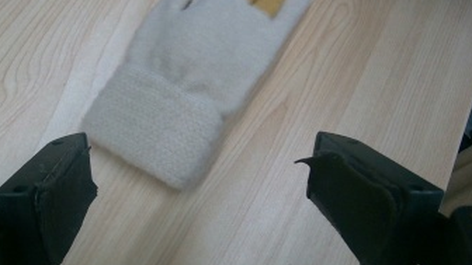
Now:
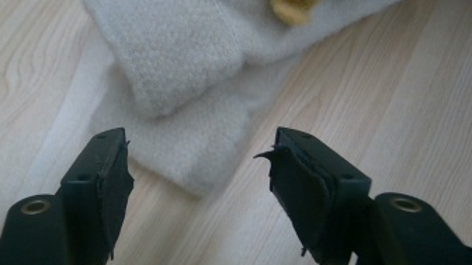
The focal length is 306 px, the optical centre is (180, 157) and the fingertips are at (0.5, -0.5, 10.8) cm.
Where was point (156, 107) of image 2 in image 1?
[140, 110]
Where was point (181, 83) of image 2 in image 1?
[160, 90]
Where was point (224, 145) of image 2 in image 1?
[199, 144]
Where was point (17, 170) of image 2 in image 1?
[15, 167]
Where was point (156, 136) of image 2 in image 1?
[140, 136]
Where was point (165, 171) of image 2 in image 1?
[147, 167]
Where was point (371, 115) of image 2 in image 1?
[331, 119]
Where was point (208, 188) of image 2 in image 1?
[186, 182]
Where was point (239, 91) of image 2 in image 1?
[213, 98]
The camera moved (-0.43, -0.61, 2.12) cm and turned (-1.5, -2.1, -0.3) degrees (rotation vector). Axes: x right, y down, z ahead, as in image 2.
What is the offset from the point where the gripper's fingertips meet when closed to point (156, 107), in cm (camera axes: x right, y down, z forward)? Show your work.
Match in image 1: (140, 110)
Lens distortion: small
Without the rotation = (140, 110) rotated by (1.5, 2.1, 0.3) degrees = (151, 102)
Parallax in x = 151 − 156 = -5 px, too small to triangulate
Depth by eye ≈ 15.3 cm
Right of the camera = (x − centre x) × depth ÷ focal length = (156 − 180) × 15.3 ÷ 306 = -1.2 cm
Down from the camera = (y − centre y) × depth ÷ focal length = (107 − 157) × 15.3 ÷ 306 = -2.5 cm
Offset = (right, down, depth) − fingertips = (-1.2, -2.5, 15.3) − (0.5, -0.5, 10.8) = (-1.7, -2.0, 4.5) cm
Between the fingers? no
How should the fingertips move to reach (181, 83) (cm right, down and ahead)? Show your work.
Match in image 1: (160, 90)
Lens distortion: small
Without the rotation = (160, 90) rotated by (1.5, 2.1, 0.3) degrees = (172, 82)
Parallax in x = 172 − 181 = -9 px, too small to triangulate
Depth by eye ≈ 14.9 cm
Right of the camera = (x − centre x) × depth ÷ focal length = (181 − 180) × 14.9 ÷ 306 = 0.0 cm
Down from the camera = (y − centre y) × depth ÷ focal length = (83 − 157) × 14.9 ÷ 306 = -3.6 cm
Offset = (right, down, depth) − fingertips = (0.0, -3.6, 14.9) − (0.5, -0.5, 10.8) = (-0.5, -3.1, 4.1) cm
Between the fingers? no
